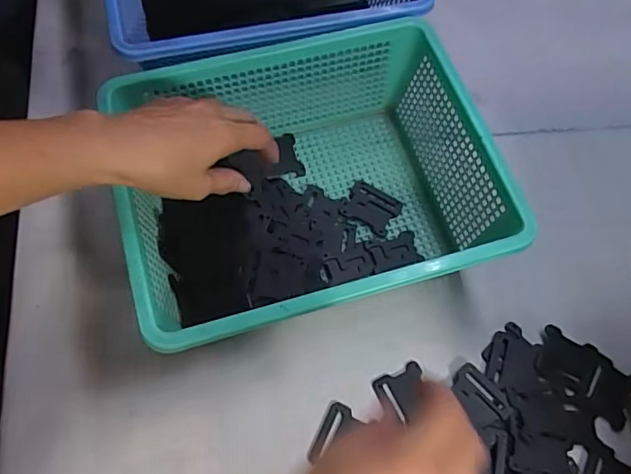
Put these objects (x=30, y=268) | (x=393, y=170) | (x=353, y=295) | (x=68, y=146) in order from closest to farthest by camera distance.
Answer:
1. (x=68, y=146)
2. (x=353, y=295)
3. (x=30, y=268)
4. (x=393, y=170)

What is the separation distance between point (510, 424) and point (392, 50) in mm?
342

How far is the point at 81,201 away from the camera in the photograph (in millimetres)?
505

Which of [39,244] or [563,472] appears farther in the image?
[39,244]

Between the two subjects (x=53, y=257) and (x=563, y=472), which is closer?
(x=563, y=472)

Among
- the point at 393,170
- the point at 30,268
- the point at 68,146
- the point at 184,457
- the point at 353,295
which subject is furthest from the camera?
the point at 393,170

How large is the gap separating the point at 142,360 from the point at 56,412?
0.076 m

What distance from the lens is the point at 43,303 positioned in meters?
0.465

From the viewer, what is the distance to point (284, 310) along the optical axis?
370 mm

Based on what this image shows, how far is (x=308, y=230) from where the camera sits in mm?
490

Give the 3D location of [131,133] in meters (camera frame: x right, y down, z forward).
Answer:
(-0.111, -0.063, 0.320)

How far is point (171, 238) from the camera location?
463mm

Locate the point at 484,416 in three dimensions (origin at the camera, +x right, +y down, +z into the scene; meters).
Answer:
(0.137, 0.145, 0.436)

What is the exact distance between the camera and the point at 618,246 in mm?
505

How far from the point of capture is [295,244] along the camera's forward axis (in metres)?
0.481

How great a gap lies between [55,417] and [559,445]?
40.3 centimetres

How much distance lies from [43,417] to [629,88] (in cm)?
65.2

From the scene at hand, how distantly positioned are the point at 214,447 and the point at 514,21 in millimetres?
584

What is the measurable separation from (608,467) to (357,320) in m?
0.228

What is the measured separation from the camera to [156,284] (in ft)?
1.327

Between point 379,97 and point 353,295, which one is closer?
point 353,295

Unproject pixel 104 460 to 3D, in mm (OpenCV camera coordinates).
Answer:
(-167, 176, 421)

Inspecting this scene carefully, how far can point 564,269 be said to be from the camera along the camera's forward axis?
0.496m
